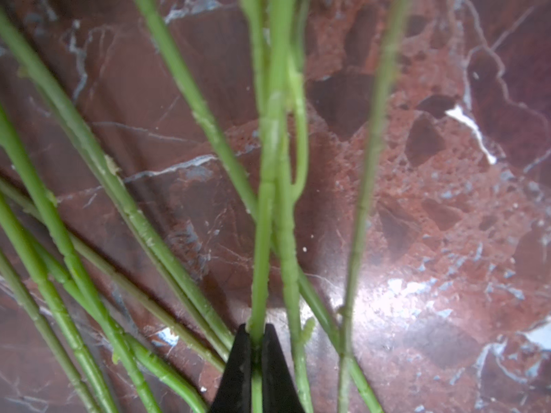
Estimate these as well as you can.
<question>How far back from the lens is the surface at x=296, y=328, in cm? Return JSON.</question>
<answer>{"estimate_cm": 10.5}</answer>
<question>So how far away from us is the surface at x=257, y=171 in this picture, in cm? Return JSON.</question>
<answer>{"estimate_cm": 9.6}</answer>
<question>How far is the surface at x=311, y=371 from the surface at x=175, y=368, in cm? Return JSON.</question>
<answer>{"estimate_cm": 6.9}</answer>
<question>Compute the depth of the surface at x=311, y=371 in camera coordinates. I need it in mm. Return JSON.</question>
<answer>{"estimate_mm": 115}</answer>
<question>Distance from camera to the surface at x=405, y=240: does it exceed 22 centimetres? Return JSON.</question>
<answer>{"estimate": false}</answer>
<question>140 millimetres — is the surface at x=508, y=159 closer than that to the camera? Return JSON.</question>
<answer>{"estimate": true}</answer>
